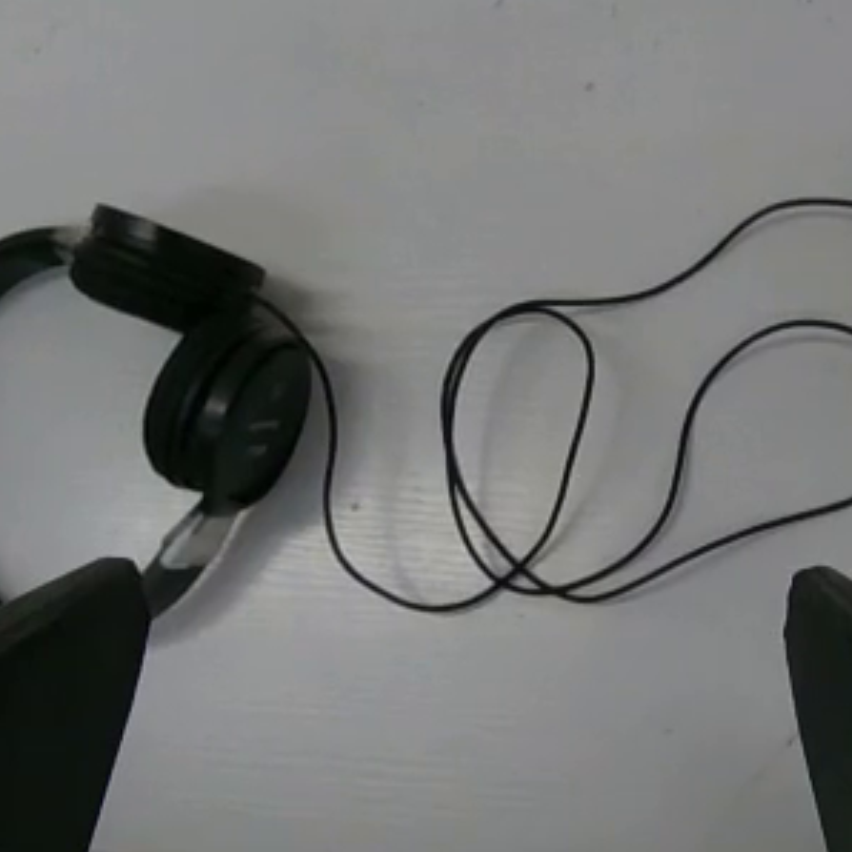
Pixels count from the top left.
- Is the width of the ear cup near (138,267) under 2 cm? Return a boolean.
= False
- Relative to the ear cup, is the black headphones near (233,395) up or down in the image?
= down
